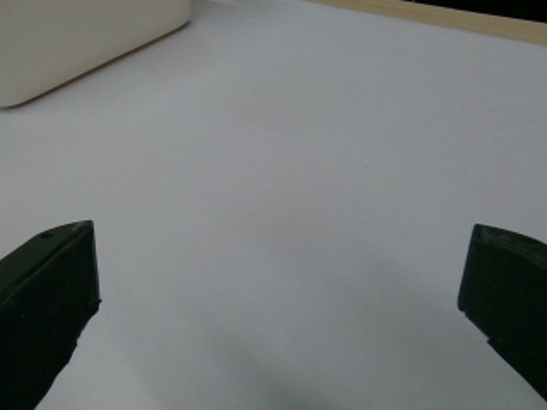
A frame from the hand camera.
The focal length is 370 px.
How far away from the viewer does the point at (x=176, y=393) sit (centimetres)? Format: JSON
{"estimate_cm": 14.9}
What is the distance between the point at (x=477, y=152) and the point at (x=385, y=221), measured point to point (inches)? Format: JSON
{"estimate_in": 3.1}
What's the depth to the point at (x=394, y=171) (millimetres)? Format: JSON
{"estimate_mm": 224}
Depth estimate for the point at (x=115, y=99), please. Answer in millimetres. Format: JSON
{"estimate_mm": 319}
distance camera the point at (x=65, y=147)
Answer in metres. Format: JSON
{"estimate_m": 0.276}
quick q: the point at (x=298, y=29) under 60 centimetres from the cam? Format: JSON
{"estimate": true}
